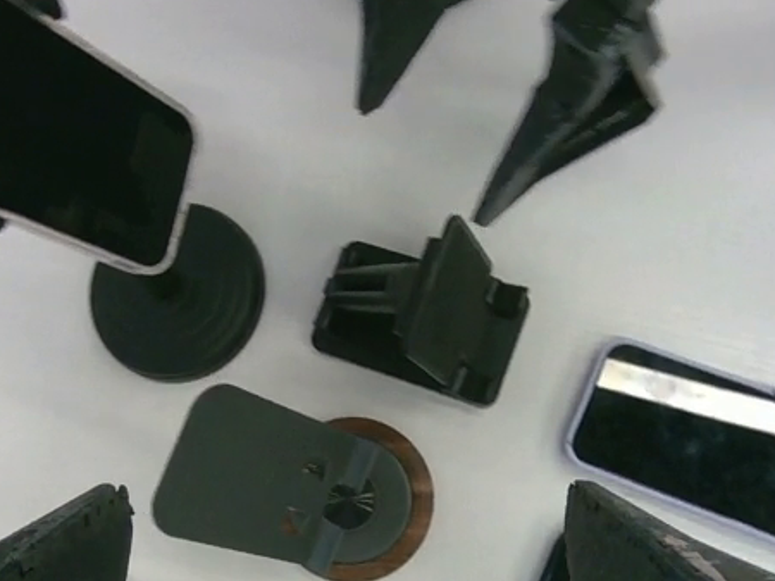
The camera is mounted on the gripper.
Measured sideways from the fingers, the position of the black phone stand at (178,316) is 10.2 centimeters to the left.
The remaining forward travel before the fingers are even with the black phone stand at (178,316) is 24.4 centimeters.
